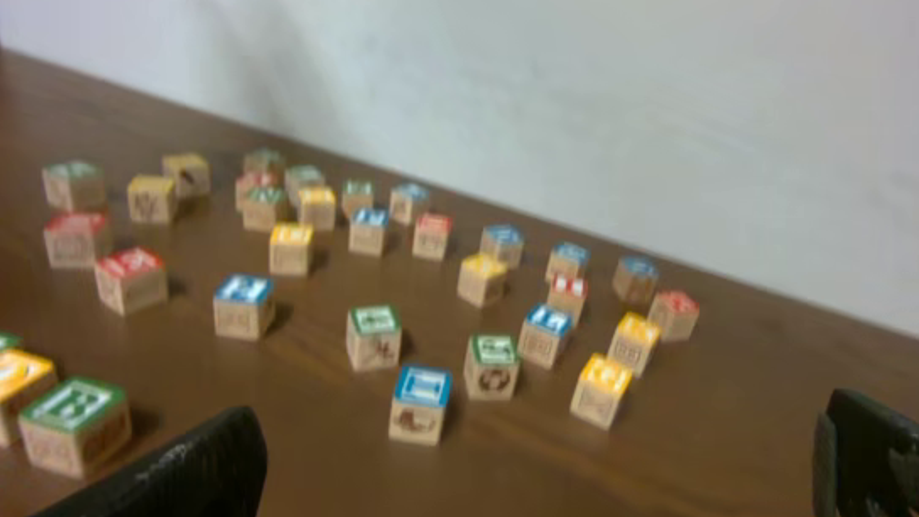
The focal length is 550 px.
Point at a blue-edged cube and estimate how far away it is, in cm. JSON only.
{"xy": [423, 389], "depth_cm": 32.0}
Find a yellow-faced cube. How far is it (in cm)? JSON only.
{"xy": [607, 377], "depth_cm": 36.8}
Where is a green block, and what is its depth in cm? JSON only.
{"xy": [81, 401], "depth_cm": 26.6}
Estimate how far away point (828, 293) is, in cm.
60.2
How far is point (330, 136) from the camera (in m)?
0.706
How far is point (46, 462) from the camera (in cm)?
26.2
